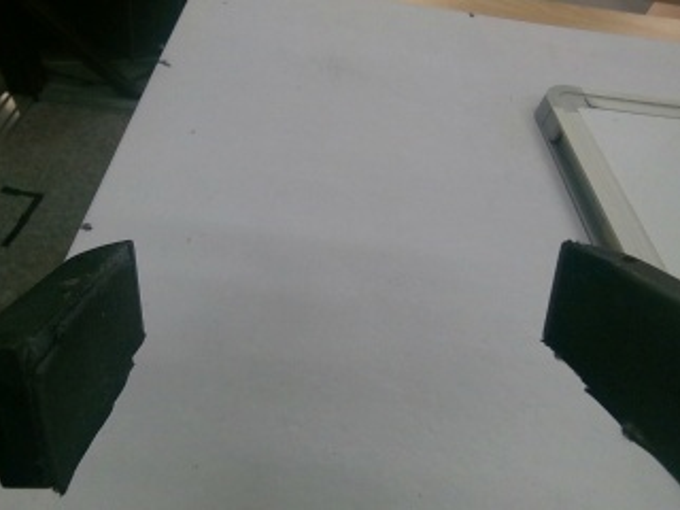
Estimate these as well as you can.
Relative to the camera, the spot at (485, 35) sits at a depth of 353 mm.
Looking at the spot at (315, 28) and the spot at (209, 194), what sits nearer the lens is the spot at (209, 194).
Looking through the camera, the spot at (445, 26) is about 351 mm away.
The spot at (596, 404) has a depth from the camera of 171 mm.
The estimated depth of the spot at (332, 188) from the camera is 216 mm.
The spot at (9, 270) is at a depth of 878 mm.
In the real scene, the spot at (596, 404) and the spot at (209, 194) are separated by 170 mm, point to point.
